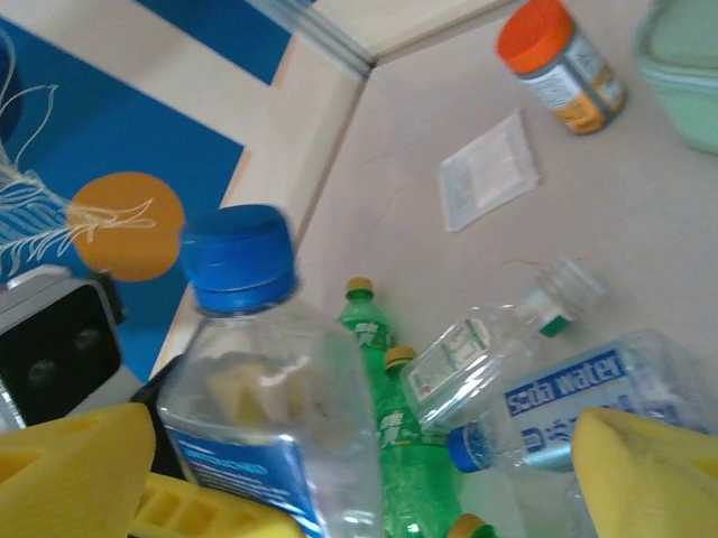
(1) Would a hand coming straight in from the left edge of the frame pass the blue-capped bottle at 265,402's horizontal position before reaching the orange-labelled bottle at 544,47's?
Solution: yes
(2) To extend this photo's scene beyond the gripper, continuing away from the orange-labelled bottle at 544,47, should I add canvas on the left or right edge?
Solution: left
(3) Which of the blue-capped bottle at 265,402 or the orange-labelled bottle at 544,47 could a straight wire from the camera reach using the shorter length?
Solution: the blue-capped bottle
